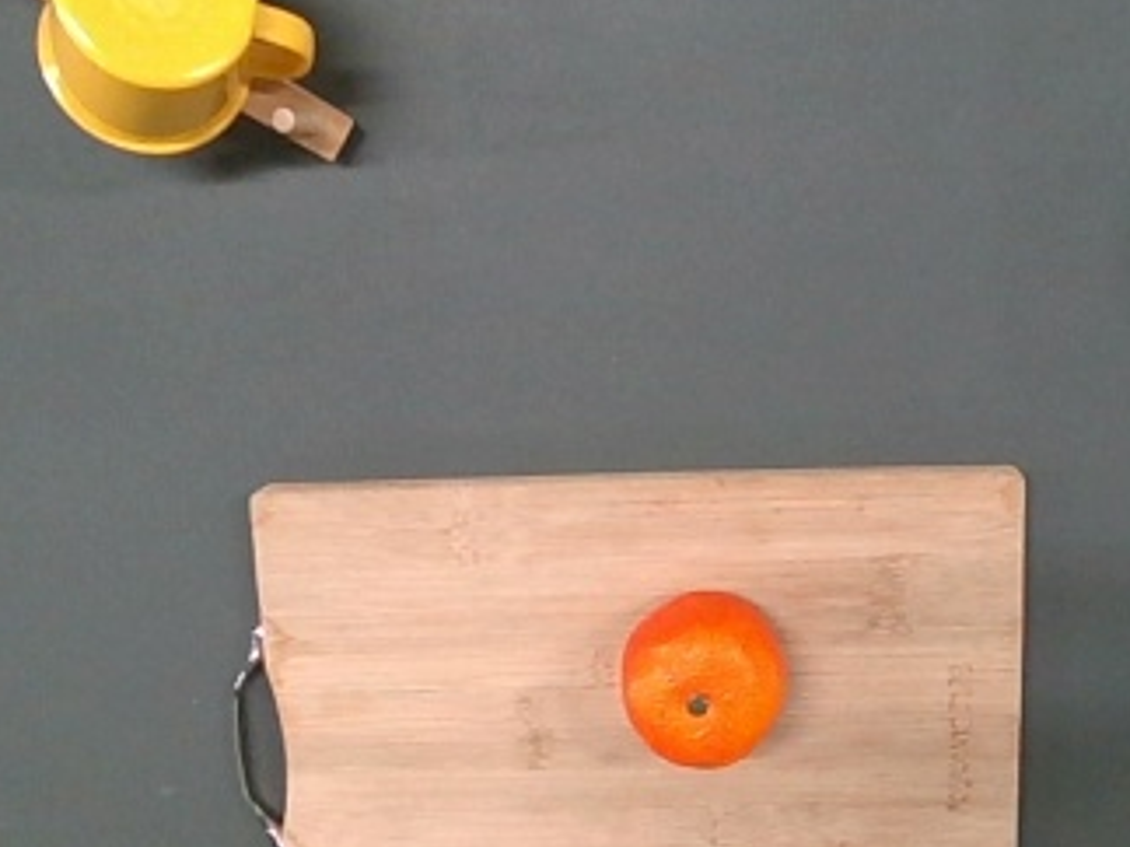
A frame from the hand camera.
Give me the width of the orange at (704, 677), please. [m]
Just about 0.067 m.
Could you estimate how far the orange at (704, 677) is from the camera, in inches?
Approximately 21.0 in.
